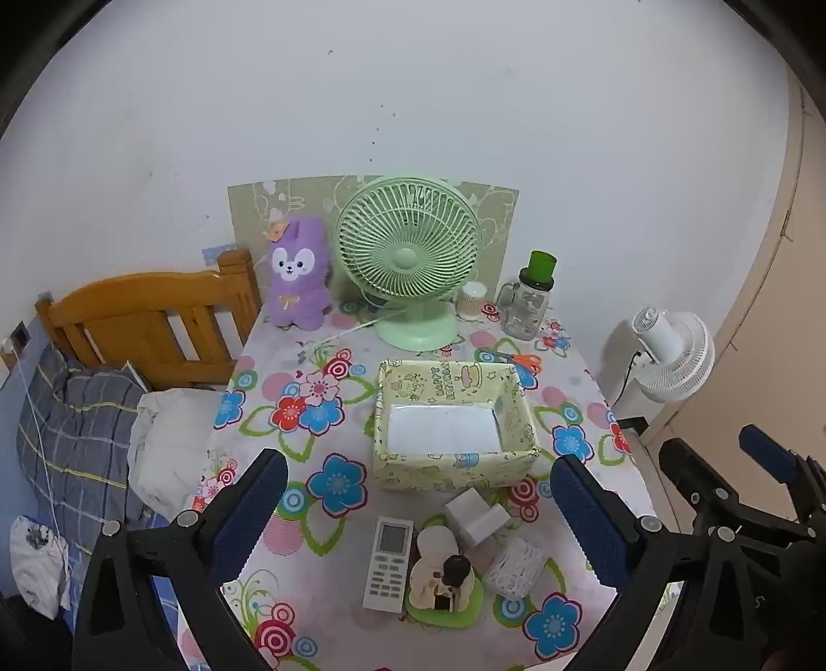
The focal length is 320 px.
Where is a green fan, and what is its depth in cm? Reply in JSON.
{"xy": [408, 238], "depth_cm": 40.5}
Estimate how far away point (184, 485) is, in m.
0.42
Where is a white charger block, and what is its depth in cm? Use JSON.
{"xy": [469, 515], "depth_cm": 36.1}
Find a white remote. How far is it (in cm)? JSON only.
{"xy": [394, 534], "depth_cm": 34.3}
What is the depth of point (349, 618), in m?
0.27
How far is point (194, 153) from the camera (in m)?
0.41
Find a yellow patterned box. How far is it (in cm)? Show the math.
Position in the image: (406, 383)
Endpoints: (456, 361), (456, 488)
Size in the image = 488 − 361 = 127 px
Physical size ≈ 17.6 cm
Depth = focal length × physical size ÷ size in the image = 320 × 17.6 ÷ 127 = 44.3 cm
